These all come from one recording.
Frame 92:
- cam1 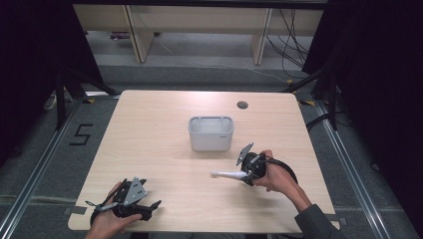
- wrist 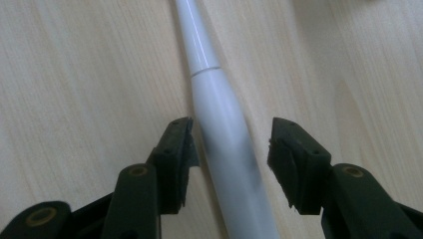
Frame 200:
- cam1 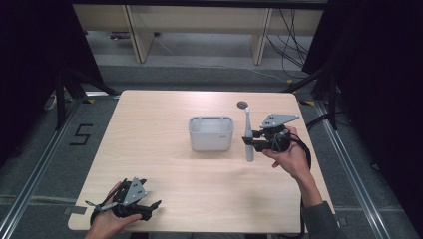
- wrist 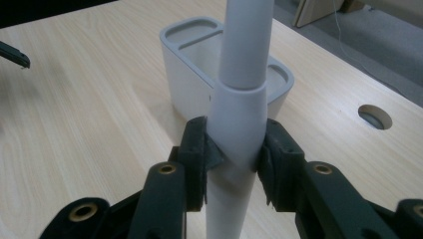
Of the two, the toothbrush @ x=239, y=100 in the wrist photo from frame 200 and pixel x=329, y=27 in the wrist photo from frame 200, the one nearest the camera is the toothbrush @ x=239, y=100 in the wrist photo from frame 200.
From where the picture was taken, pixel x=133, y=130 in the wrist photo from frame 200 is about 29.5cm away.
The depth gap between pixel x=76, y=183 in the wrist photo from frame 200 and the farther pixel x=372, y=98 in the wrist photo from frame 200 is 10.8cm.
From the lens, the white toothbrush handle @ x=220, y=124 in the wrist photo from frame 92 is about 10.7cm away.
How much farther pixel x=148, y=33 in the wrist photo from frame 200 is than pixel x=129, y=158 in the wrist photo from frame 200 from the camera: 15.6cm.
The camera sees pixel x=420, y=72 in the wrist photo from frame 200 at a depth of 152.0cm.
